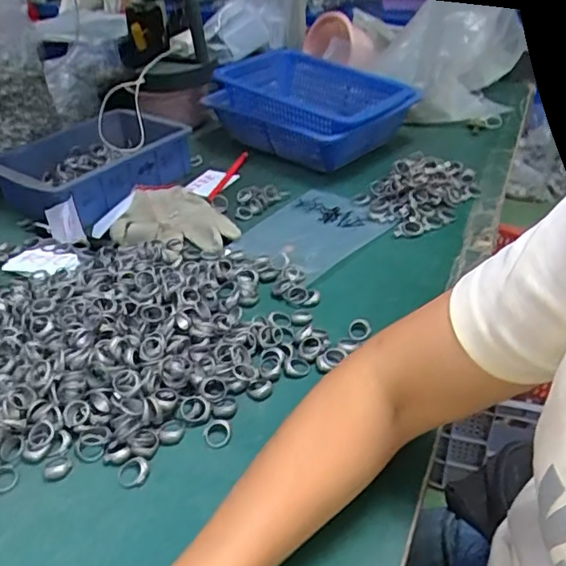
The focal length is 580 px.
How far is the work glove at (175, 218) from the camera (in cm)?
73.8
